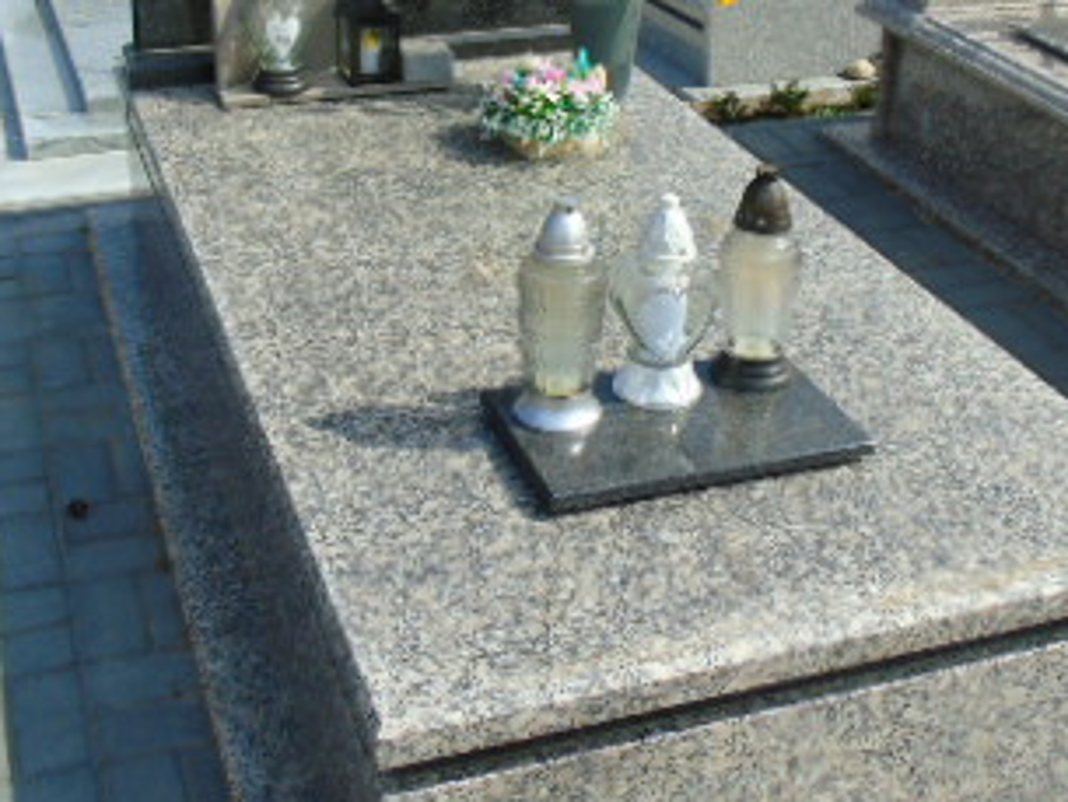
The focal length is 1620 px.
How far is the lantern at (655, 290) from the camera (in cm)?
210.6
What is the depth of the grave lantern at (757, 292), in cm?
214.7
